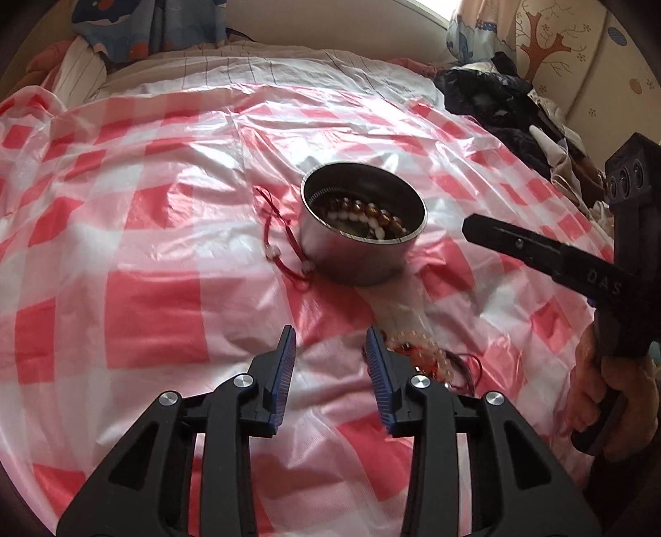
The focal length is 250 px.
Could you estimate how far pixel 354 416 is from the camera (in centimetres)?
12.6

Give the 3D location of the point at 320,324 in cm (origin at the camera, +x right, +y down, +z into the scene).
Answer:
(-0.5, 3.4, 15.5)

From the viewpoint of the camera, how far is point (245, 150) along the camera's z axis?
9.39 inches

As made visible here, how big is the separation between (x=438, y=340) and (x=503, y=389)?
7.0 cm

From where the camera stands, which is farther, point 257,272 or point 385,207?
point 385,207

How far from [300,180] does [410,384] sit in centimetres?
22.0

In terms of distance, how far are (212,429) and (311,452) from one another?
0.078 m

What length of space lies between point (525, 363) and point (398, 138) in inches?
13.87

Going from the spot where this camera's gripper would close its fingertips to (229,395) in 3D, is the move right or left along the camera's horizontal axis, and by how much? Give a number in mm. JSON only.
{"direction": "left", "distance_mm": 30}

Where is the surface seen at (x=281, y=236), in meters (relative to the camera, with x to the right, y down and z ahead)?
(-0.036, -0.025, 0.194)

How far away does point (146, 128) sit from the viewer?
24.3cm

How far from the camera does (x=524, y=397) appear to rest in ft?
0.458

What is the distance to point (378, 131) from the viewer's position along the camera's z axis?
350 millimetres

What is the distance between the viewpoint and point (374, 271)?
17.7 cm

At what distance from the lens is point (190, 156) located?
206 millimetres

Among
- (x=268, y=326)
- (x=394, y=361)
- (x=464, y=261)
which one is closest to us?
(x=394, y=361)

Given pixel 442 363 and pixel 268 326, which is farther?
pixel 442 363

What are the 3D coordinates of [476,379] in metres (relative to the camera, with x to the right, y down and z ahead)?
(0.114, 0.085, 0.159)

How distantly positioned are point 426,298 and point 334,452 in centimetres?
12.7

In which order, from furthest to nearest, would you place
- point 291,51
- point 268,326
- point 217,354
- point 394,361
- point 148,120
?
point 291,51 > point 148,120 > point 268,326 > point 217,354 > point 394,361

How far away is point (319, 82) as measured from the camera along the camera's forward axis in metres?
0.500

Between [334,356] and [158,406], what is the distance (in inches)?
4.06

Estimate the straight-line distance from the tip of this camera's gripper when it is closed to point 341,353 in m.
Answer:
0.024

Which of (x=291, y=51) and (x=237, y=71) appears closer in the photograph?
(x=237, y=71)

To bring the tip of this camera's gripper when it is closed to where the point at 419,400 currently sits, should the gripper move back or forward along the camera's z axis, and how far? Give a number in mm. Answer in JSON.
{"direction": "back", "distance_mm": 61}

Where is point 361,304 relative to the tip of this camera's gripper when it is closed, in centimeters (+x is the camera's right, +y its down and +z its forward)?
(2.3, -1.0, 4.4)

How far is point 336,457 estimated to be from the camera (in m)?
0.110
